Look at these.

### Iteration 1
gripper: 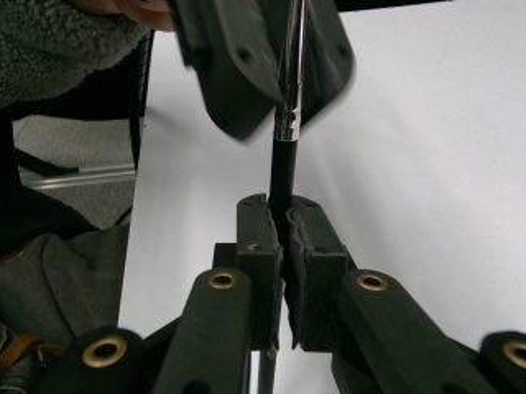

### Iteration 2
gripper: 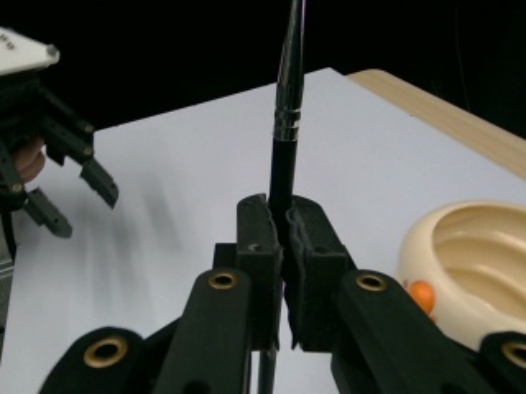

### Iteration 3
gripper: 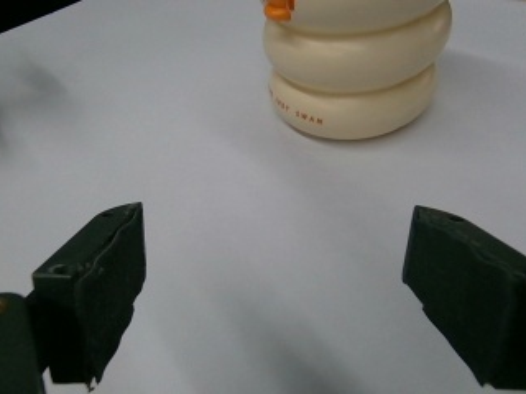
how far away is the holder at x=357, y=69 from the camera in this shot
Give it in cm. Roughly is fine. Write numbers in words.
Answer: Eighteen centimetres
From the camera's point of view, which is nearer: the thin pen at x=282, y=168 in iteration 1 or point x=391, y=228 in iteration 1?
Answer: The thin pen at x=282, y=168 in iteration 1
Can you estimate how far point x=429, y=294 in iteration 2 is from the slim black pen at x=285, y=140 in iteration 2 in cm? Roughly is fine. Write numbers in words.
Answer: Thirteen centimetres
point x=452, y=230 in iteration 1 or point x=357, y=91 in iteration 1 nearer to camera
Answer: Point x=452, y=230 in iteration 1
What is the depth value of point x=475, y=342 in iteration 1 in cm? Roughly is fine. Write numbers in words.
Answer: Seventeen centimetres
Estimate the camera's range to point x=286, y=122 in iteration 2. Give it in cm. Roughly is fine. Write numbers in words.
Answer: Nine centimetres
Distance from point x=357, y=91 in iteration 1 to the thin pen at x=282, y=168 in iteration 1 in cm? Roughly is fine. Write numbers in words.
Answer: Twenty-six centimetres
